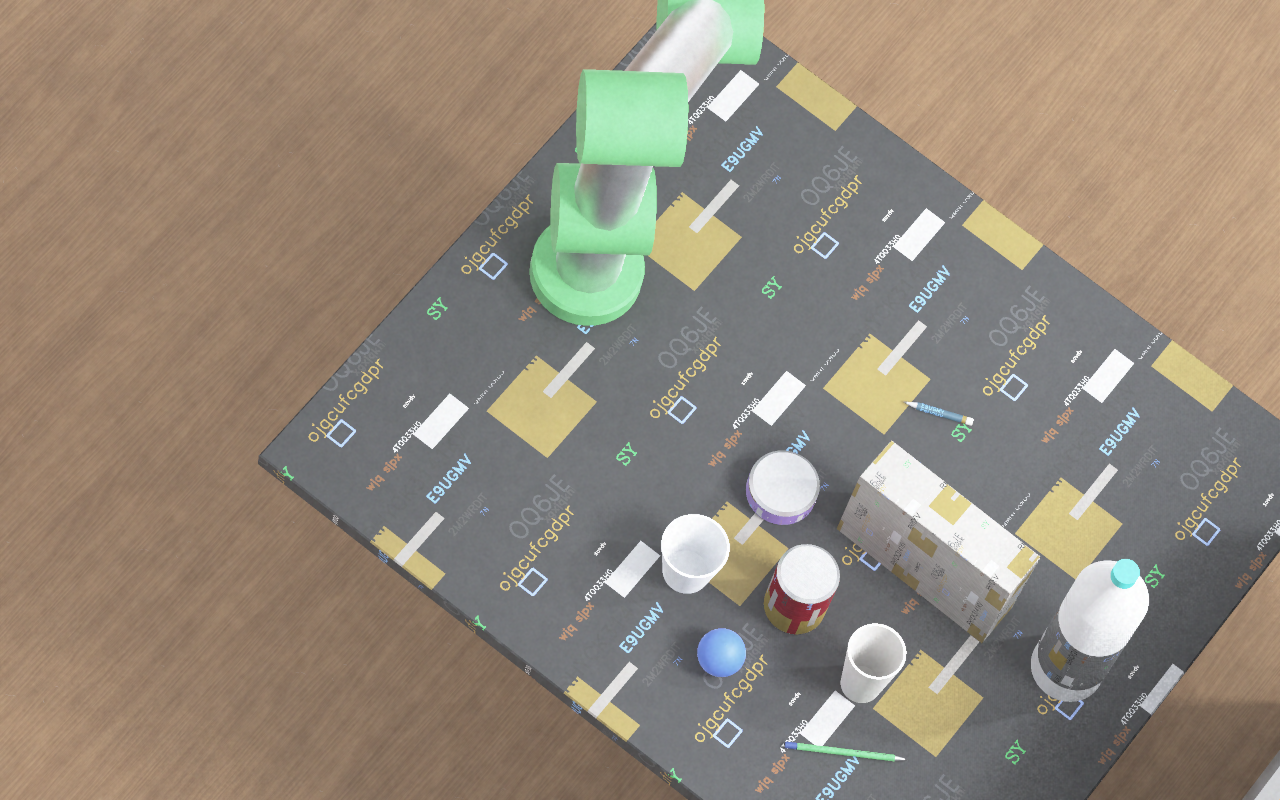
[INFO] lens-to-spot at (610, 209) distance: 500 cm
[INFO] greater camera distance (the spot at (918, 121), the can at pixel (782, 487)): the spot at (918, 121)
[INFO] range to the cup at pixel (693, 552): 514 cm
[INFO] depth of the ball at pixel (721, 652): 504 cm
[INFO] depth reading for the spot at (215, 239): 590 cm
